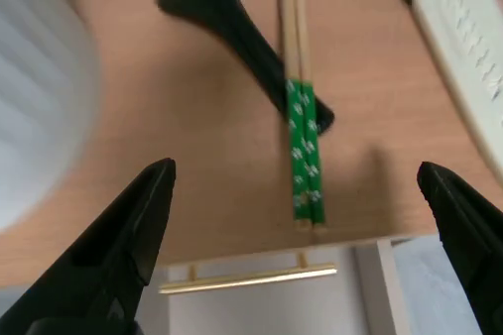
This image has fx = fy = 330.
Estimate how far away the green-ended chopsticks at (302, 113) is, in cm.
16.5
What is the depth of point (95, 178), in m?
0.16
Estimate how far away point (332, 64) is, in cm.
17.6
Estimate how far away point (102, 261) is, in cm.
7.7
